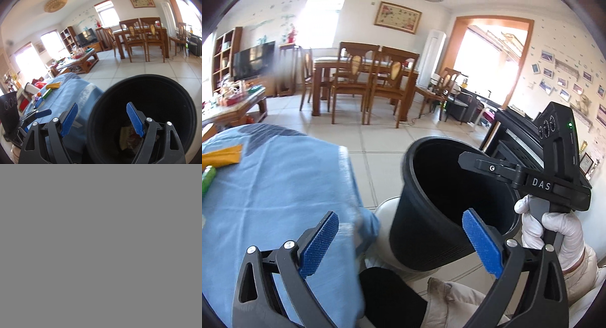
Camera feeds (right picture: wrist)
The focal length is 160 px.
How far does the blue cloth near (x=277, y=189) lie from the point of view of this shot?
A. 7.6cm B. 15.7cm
B.
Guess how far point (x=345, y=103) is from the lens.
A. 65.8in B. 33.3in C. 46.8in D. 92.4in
D.
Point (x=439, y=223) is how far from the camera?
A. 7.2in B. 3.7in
A.
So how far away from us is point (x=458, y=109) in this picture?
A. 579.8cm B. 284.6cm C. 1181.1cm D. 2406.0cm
B.
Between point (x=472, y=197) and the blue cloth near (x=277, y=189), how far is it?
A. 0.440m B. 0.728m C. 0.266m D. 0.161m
A.
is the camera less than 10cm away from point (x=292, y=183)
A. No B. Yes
A.
